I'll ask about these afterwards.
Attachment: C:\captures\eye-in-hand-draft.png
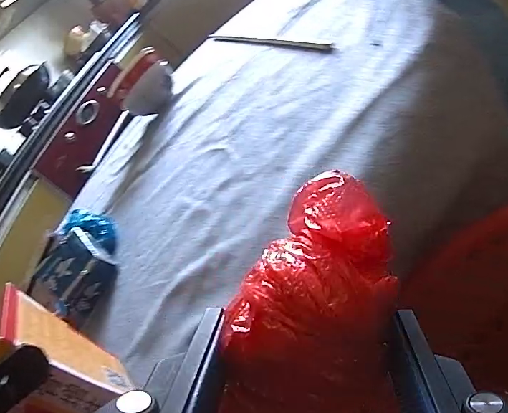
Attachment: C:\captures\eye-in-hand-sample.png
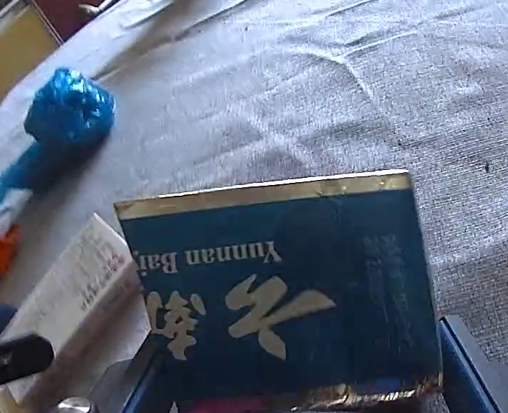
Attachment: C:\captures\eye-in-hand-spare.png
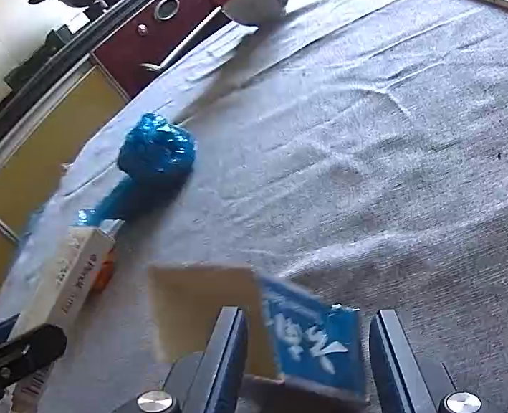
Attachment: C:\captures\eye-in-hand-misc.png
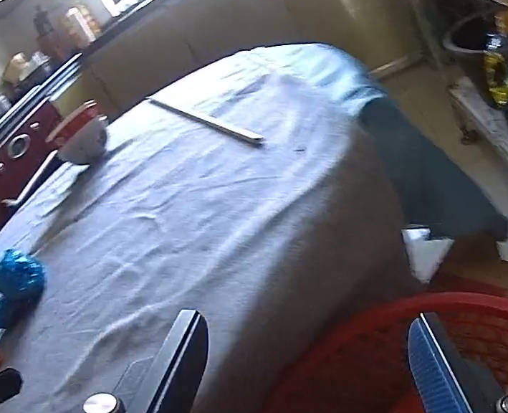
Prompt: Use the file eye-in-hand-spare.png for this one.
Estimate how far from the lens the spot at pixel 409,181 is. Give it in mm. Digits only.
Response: 228

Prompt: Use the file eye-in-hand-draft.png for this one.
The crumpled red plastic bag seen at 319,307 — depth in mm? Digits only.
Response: 97

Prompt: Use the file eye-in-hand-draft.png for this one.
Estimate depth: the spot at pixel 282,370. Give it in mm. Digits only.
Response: 101

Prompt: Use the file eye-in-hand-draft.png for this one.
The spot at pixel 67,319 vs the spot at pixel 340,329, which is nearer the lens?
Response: spot at pixel 340,329

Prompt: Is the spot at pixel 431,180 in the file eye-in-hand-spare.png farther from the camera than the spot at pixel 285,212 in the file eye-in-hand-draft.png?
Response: no

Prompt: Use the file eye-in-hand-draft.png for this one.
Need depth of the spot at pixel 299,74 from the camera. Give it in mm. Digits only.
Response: 406

